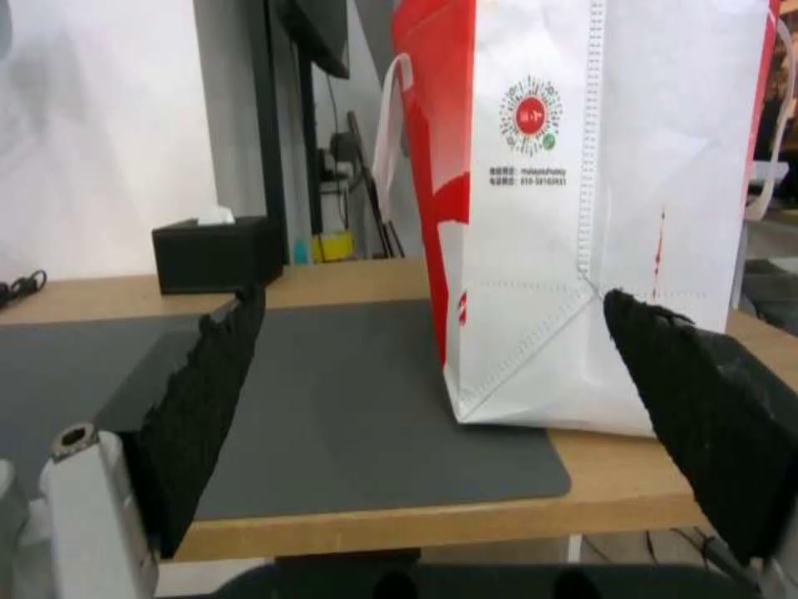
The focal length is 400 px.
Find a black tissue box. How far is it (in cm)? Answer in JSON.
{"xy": [213, 254], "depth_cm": 71.9}
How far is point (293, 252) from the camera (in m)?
1.196
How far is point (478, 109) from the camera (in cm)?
30.1
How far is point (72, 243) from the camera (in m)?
0.887
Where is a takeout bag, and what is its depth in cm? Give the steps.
Location: (549, 250)
Endpoints: (420, 218), (744, 218)
Size in pixels = 744 - 420 = 324 px
True size ≈ 25.3 cm
Depth = focal length · true size / size in pixels = 400 · 25.3 / 324 = 31.2 cm
